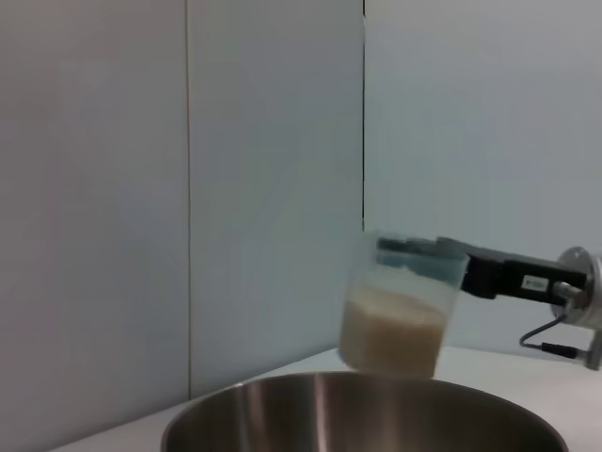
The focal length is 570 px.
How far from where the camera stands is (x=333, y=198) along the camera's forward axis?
2.923 ft

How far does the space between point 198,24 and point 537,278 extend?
450 mm

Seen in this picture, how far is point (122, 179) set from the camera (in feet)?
1.88

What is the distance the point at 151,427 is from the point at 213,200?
259 mm

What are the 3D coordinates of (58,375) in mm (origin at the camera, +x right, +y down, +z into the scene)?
(-214, 133, 525)

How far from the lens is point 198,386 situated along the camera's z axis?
666 mm

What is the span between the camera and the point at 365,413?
1.348 feet

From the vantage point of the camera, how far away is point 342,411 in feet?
1.35

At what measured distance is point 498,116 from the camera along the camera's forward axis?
2.773 feet

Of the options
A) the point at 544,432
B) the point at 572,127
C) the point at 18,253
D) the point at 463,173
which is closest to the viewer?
the point at 544,432

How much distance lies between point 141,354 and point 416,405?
314 mm

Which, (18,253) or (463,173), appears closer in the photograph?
(18,253)

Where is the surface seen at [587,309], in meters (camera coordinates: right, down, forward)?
(0.220, 0.061, 0.435)

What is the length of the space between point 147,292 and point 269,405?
0.821 feet

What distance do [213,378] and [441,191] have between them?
0.45 meters

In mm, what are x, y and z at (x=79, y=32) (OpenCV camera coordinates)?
(-197, -179, 529)

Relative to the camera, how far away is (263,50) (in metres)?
0.75

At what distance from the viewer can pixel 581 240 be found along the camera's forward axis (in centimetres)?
79.0

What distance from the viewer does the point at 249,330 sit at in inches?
29.02

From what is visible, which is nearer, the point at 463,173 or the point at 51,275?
the point at 51,275

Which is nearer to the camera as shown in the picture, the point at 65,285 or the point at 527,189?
the point at 65,285

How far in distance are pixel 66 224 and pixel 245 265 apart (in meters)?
0.25

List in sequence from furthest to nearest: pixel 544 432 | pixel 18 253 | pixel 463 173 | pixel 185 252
1. pixel 463 173
2. pixel 185 252
3. pixel 18 253
4. pixel 544 432
